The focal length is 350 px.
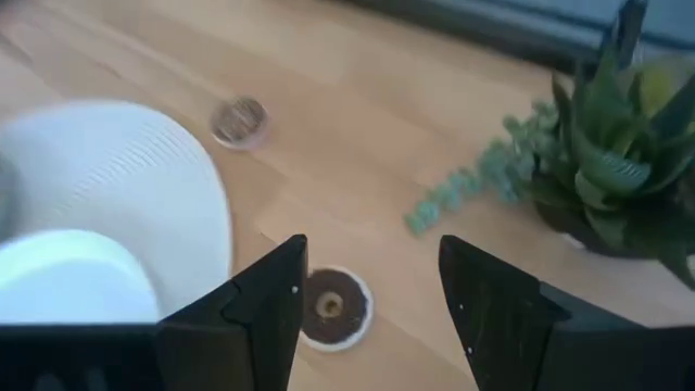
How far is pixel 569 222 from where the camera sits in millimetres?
190

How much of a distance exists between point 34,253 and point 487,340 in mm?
314

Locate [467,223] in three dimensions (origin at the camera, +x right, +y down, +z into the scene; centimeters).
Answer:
(8.2, 2.1, 23.8)

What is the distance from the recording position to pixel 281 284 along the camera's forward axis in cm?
7.3

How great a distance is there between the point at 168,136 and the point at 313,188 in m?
0.14

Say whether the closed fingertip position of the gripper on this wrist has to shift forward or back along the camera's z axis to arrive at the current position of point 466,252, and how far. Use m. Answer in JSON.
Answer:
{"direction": "back", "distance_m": 0.019}

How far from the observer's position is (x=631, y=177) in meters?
0.14

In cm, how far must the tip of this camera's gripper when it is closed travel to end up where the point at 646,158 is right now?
11.8

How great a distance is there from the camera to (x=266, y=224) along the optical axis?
0.855 feet

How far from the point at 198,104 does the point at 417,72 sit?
0.664ft

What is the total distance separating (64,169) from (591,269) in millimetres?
418

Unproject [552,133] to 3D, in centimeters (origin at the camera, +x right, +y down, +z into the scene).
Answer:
(11.2, -3.3, 19.2)

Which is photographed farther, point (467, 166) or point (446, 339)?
point (467, 166)

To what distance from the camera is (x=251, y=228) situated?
261 mm

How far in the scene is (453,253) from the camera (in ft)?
0.32

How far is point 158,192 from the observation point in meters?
0.28

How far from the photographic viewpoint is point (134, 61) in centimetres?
37.2

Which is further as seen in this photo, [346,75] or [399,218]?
[346,75]

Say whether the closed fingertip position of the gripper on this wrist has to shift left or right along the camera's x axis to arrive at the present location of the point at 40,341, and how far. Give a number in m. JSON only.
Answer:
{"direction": "left", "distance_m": 0.040}

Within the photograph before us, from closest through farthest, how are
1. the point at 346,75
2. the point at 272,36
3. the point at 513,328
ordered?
the point at 513,328
the point at 346,75
the point at 272,36

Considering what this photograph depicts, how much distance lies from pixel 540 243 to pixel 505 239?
21mm

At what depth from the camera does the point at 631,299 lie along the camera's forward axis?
0.20 metres

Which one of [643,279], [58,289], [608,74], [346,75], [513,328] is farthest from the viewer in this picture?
[346,75]

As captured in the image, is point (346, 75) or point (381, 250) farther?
point (346, 75)

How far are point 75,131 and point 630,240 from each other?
1.396ft

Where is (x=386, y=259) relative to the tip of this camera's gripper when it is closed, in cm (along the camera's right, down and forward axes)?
(1.6, 2.6, 12.7)

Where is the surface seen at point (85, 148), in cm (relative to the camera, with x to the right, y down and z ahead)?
(-23.9, -4.0, 32.0)
